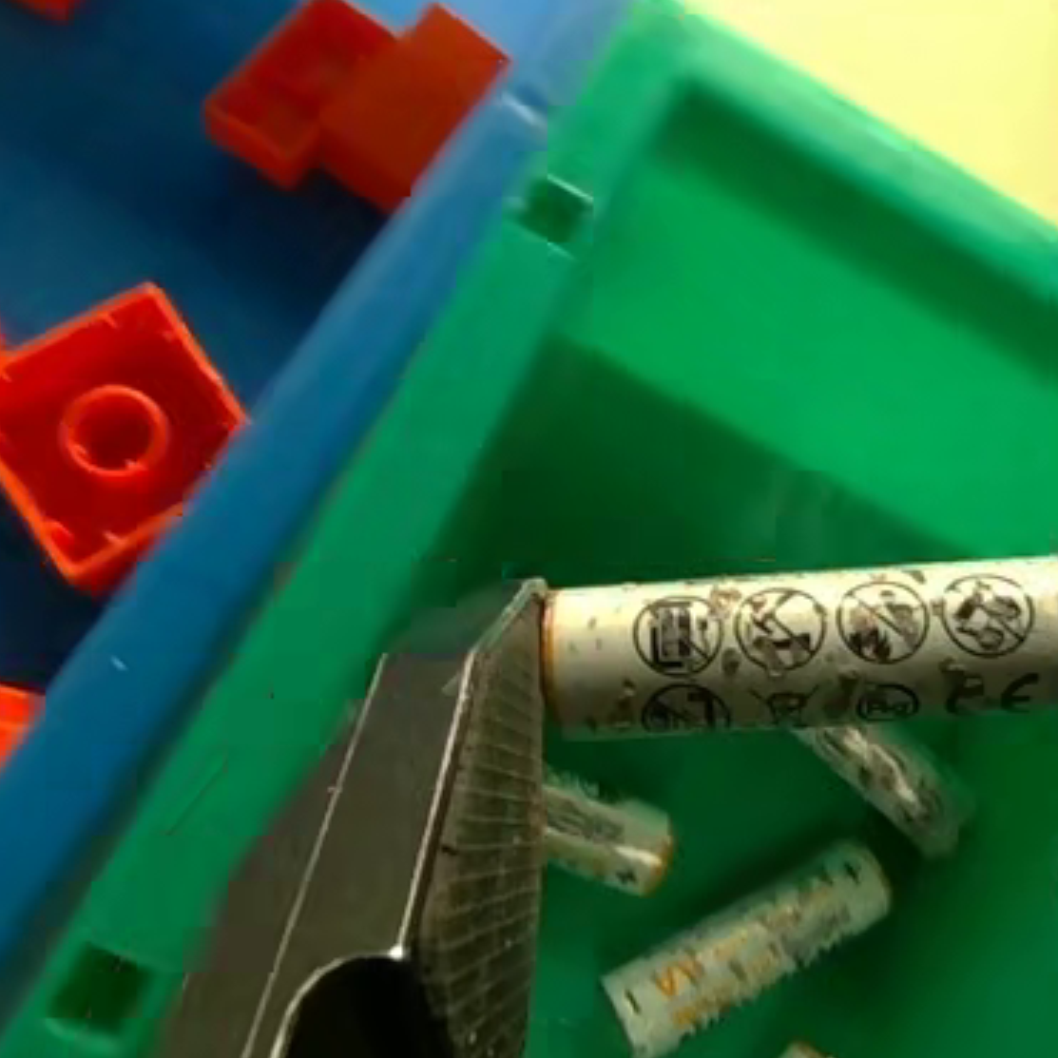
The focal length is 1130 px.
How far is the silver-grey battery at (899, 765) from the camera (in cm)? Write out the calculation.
Real size ≈ 1.2 cm
Endpoints: (867, 799), (918, 745)
Apparent size = sqrt((918 - 867)^2 + (799 - 745)^2) = 74 px
Distance from the camera = focal length * real size / apparent size = 1130 * 1.2 / 74 = 18.3 cm
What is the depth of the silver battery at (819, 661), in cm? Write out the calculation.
Real size ≈ 1.4 cm
Endpoints: (813, 574), (824, 725)
Apparent size = sqrt((824 - 813)^2 + (725 - 574)^2) = 151 px
Distance from the camera = focal length * real size / apparent size = 1130 * 1.4 / 151 = 10.5 cm
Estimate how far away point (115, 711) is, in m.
0.109
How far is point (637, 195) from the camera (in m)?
0.134
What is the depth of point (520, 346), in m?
0.117
